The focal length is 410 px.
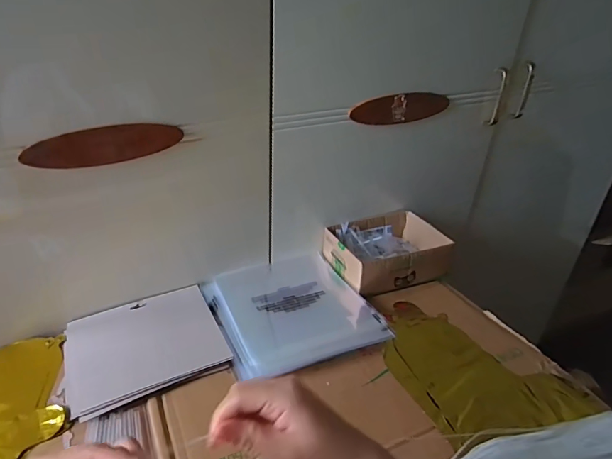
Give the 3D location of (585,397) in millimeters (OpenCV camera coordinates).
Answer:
(344, 208, 564)

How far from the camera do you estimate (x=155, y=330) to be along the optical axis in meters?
0.58

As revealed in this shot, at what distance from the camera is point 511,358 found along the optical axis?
0.63 m

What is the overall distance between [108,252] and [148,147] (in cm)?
22.6

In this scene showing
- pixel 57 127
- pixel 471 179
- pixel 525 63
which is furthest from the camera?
pixel 471 179

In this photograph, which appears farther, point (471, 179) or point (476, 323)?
point (471, 179)

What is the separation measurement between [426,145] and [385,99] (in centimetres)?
21.8

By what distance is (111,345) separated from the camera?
54.8cm

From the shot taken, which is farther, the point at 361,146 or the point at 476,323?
the point at 361,146

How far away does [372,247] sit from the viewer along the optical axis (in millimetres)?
757

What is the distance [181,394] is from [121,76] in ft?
1.77

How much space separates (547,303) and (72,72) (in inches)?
66.26

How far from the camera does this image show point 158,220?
2.273 ft

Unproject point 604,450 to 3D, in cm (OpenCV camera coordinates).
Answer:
(32.1, 23.9, 49.8)

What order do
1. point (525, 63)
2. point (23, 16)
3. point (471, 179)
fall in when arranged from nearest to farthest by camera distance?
point (23, 16), point (525, 63), point (471, 179)

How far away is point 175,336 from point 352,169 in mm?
504

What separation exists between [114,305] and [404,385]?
44.3 cm

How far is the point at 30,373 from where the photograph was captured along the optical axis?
1.732 ft

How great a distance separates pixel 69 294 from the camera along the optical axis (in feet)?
2.00

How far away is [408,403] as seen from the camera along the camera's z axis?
539mm

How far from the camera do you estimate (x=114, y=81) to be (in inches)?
26.92

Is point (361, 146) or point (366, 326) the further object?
point (361, 146)

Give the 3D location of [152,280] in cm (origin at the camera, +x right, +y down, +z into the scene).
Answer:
(-26.6, 8.7, 68.4)
